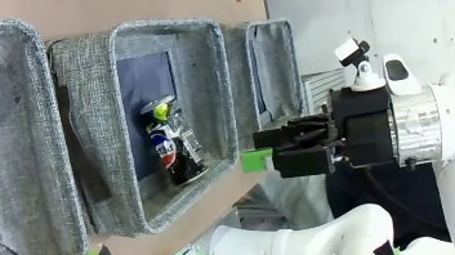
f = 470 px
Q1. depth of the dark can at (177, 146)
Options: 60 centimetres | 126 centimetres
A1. 60 centimetres

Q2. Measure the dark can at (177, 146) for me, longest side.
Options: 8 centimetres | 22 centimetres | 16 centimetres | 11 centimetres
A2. 11 centimetres

